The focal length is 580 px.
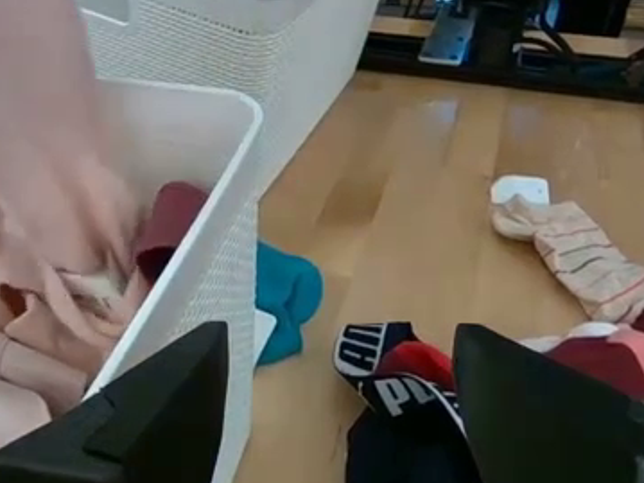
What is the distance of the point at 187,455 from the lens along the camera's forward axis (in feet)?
0.25

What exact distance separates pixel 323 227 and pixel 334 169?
85 mm

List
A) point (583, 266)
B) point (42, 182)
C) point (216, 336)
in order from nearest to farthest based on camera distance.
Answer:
point (216, 336)
point (42, 182)
point (583, 266)

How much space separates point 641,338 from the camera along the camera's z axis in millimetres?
348

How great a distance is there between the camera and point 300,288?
1.374 ft

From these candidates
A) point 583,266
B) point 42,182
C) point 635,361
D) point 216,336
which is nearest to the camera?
point 216,336

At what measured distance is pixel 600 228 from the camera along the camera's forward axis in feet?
1.62

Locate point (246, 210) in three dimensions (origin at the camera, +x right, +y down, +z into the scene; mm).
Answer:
(-30, -12, 225)

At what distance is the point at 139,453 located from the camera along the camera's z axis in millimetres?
60

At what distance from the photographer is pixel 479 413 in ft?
0.31

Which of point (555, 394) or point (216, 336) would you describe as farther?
point (216, 336)

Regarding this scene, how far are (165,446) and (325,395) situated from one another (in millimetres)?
321

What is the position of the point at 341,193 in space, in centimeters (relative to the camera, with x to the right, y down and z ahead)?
(1.7, -4.4, 54.1)

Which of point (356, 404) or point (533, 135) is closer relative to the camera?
point (356, 404)

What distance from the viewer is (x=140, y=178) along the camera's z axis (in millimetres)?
267

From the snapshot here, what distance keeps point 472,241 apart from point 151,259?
32.7 cm

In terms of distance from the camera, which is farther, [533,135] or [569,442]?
[533,135]

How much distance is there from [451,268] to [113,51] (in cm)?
30.3

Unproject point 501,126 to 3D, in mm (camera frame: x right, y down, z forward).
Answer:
(188, -121, 633)

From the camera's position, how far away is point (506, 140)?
0.61 metres

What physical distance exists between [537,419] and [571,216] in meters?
0.47

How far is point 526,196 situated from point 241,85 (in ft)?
0.94

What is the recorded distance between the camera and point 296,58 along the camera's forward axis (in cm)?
42.3
